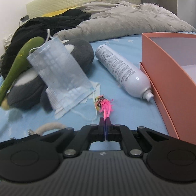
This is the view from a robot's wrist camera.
Input: is the grey quilt at [132, 19] nearer to camera compared to the orange open box at [169, 72]
Output: No
Input: How far would I have to move to get from the point at [54, 73] to the orange open box at [169, 72] in a straight line? Measure in metres. Roughly is fine.
Output: 0.25
Input: camera to the white spray can at [121, 68] distance pls
Measure in metres. Roughly is fine.
Output: 0.25
Input: Which is closer to where the photo was taken from, the point at [186, 48] or the point at [141, 156]?
Output: point at [141, 156]
Input: How far away does the point at [32, 96] sit from the point where this was shot? Measure in metres. Roughly is fine.
Output: 0.25
Input: What is the distance between the white spray can at [121, 68] and the grey quilt at [132, 19], measured point to point? Measure in metres. Roughly is fine.
Output: 0.34
Input: Which of the two, the point at [54, 73] or the point at [148, 183], is further from the camera?
Output: point at [54, 73]
Input: Under 0.4 m from the camera, the point at [46, 45]?
Output: Yes
